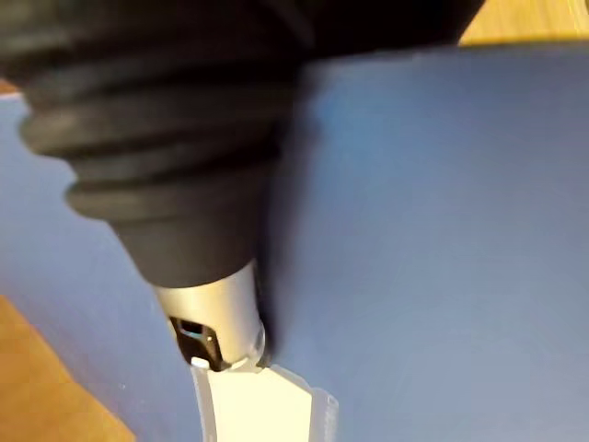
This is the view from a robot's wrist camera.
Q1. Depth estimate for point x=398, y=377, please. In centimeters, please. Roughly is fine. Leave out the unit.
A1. 11

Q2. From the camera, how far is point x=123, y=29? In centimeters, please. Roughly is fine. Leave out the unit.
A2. 4

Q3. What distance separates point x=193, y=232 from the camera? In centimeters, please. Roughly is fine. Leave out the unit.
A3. 6

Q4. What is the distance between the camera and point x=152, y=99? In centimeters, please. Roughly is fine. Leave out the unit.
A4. 5

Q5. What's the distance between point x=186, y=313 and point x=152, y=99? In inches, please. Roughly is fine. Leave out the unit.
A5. 2

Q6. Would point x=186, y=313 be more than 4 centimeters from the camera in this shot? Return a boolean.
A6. true

